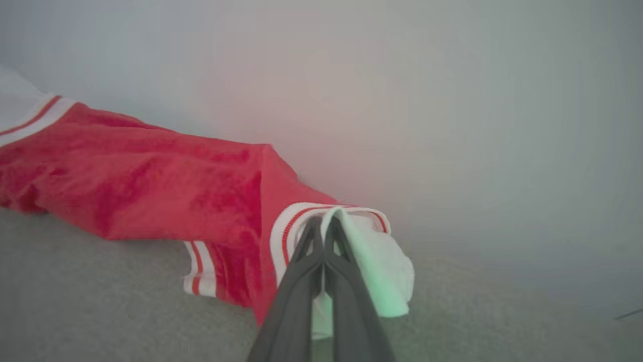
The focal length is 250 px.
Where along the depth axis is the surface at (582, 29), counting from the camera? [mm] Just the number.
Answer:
156
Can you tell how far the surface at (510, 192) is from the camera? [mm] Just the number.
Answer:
258
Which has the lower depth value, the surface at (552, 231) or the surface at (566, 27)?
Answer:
surface at (566, 27)
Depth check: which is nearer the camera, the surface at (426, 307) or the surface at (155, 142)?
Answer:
surface at (426, 307)
